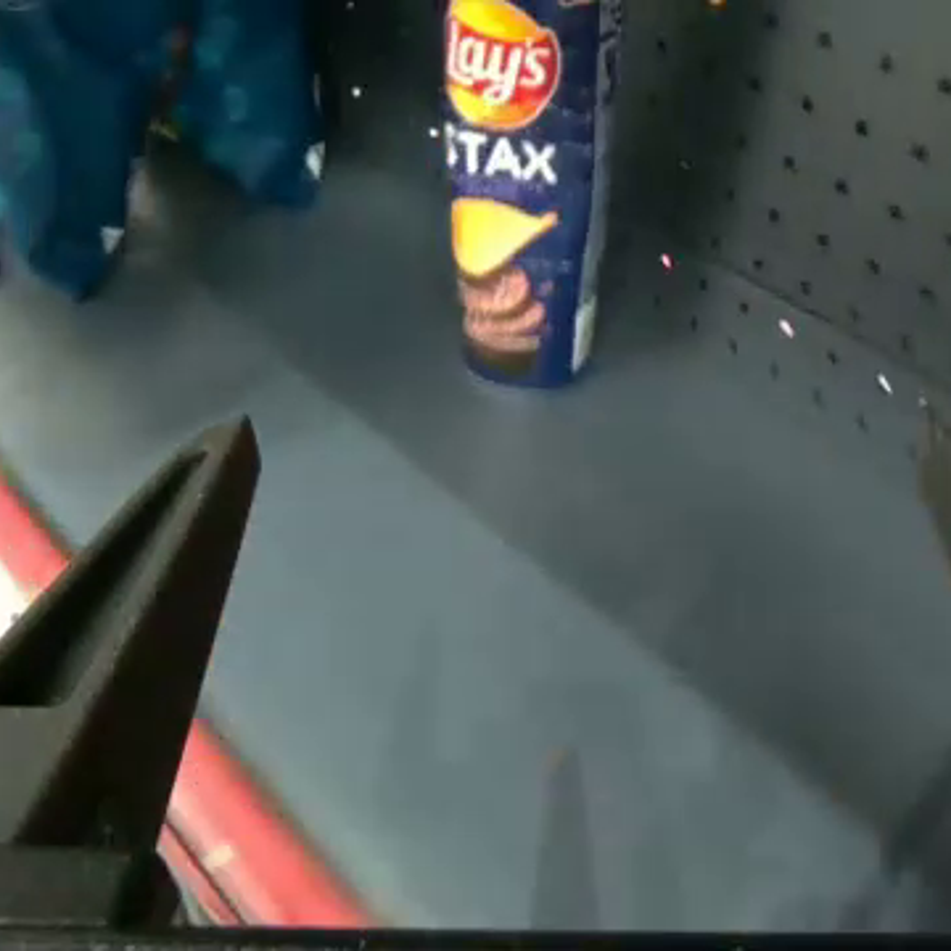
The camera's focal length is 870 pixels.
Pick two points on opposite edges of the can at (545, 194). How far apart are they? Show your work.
Physical span ≈ 6.2 cm
Endpoints: (453, 194), (606, 194)
Span in the image = 606 − 453 = 153 px
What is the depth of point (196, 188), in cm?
50.8
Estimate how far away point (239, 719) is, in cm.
30.9
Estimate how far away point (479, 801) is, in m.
0.295
